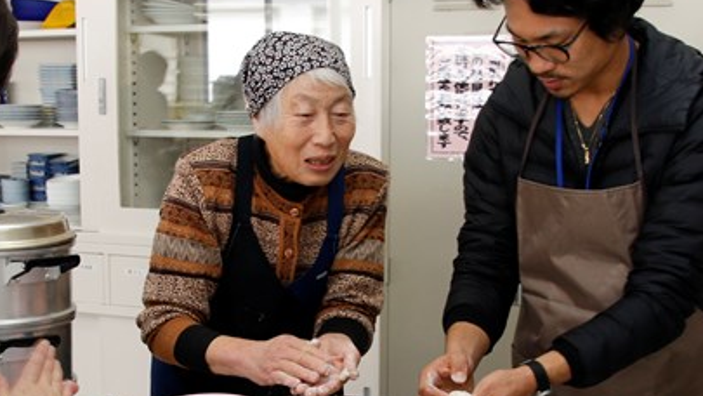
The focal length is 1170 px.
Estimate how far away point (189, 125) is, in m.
4.066
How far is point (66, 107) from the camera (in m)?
4.273
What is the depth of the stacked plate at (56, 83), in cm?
432.0
